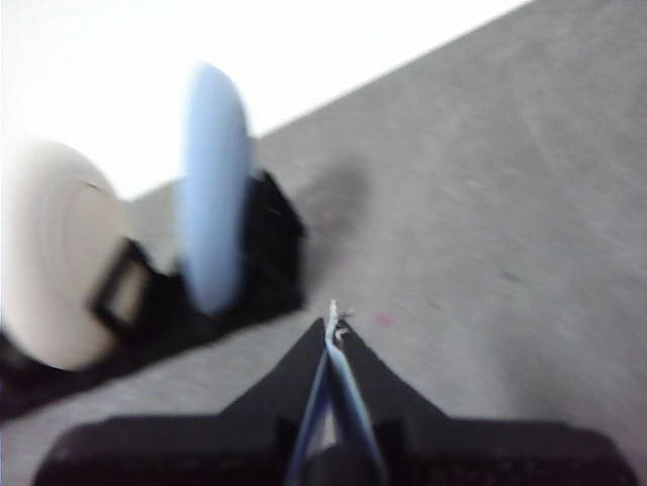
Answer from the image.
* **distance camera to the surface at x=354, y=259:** 39.4 cm
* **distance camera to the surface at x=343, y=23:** 69.0 cm
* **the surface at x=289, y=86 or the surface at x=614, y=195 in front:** The surface at x=614, y=195
